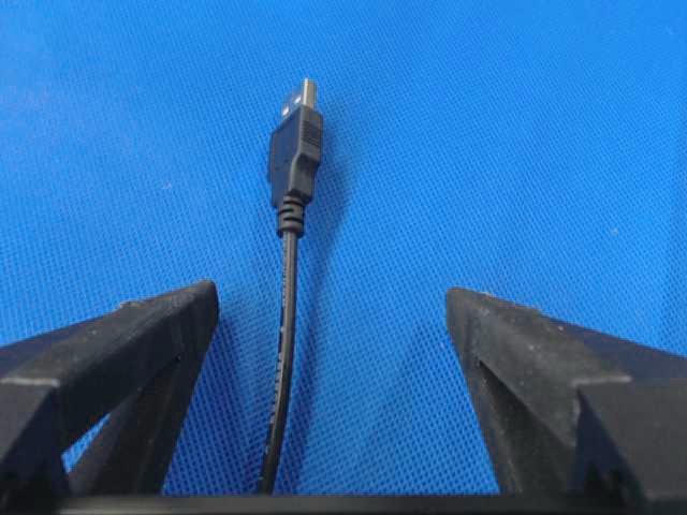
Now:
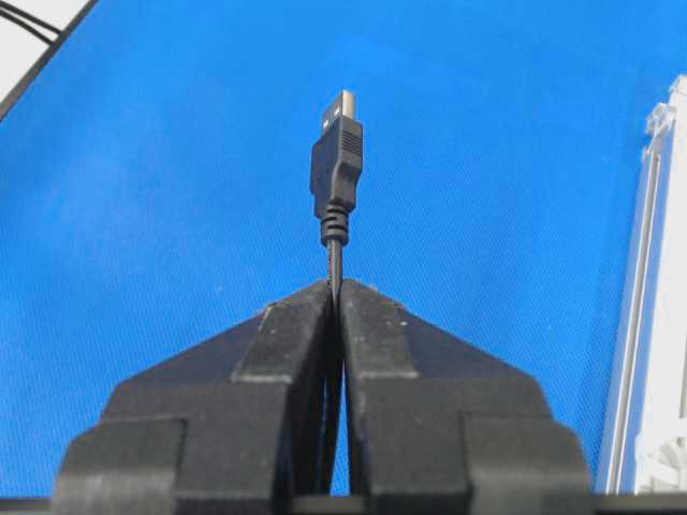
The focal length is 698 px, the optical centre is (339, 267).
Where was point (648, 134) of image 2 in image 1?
out of view
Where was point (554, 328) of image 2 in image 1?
[621, 233]
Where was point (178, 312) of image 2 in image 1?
[112, 217]
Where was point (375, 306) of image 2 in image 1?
on the gripper
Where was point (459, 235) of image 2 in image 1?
[489, 119]
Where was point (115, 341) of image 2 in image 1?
[23, 255]
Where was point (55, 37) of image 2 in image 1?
out of view
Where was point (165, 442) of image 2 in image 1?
on the gripper
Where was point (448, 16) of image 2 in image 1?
out of view
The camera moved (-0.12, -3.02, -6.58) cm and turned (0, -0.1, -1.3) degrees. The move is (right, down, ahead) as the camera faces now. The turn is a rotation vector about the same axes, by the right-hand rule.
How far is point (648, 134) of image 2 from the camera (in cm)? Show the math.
In image 1: out of view, so can't triangulate
Depth ≈ 30.7 cm
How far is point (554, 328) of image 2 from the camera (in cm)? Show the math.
In image 1: (621, 233)
Lens distortion: small
Corrected for the turn = (621, 233) rotated by (0, 0.1, 1.3) degrees = (623, 239)
Shift in y = 239 - 328 = -89 px
Pixels from centre = 239 - 267 = -28 px
Depth = (focal length · move down - pixels from centre · move ahead) / shift = (698 · (-3.02) - (-28) · (-6.58)) / (-89) = (-2107.96 - 184.24) / (-89) = -2292.2 / (-89) = 25.8 cm
